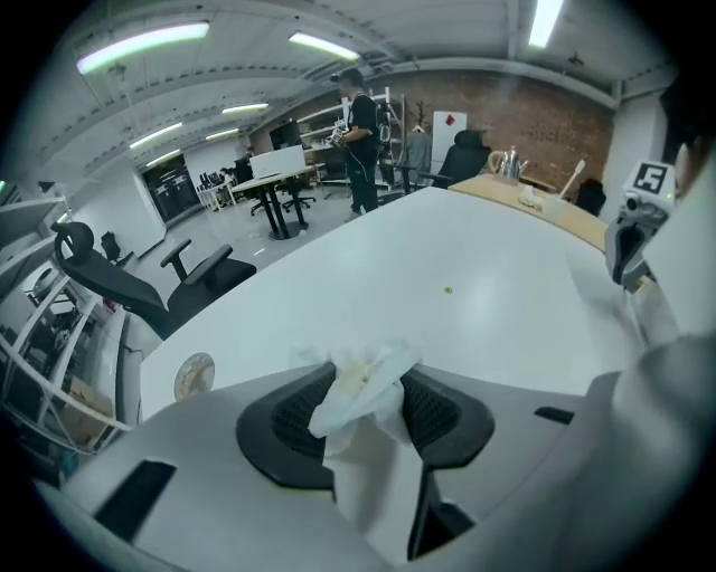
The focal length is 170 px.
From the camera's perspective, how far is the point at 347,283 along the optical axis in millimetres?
175

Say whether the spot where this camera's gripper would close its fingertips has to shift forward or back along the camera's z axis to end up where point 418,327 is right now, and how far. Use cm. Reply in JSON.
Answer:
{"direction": "forward", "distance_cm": 2.4}

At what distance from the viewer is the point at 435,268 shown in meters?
0.186

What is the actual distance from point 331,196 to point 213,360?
370.2 centimetres

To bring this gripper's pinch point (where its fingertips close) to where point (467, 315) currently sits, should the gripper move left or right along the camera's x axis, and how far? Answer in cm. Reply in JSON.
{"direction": "right", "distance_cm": 8.8}

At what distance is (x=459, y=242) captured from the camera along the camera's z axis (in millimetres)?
227

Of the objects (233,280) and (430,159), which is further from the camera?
(430,159)

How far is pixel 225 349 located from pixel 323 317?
9.6 centimetres

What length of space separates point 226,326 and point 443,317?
0.678ft

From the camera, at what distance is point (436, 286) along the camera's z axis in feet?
0.544

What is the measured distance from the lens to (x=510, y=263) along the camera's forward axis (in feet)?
0.624

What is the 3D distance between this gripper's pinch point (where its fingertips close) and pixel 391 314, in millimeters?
47

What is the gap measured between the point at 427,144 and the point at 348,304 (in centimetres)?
345.8

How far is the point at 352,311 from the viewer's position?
0.489ft

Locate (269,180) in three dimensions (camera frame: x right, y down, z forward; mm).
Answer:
(-915, -1023, 1374)

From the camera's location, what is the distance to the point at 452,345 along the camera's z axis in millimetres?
120

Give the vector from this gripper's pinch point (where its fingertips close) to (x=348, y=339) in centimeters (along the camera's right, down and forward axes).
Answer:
(-1.9, -1.0, 2.0)

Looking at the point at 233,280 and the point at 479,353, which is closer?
the point at 479,353

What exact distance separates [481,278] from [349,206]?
284.6 centimetres

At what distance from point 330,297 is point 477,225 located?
0.988 ft

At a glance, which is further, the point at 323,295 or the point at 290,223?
the point at 290,223

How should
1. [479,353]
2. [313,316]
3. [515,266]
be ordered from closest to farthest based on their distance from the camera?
[479,353] → [313,316] → [515,266]

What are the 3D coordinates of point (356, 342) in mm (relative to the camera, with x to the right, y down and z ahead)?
(-5, 45, 127)

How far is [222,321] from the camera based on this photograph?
0.468 feet

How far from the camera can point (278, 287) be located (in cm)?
17.5

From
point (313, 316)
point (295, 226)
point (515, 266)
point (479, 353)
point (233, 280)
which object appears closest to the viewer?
point (479, 353)

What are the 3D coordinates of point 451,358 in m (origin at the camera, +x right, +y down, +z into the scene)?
(0.067, 0.056, 0.113)
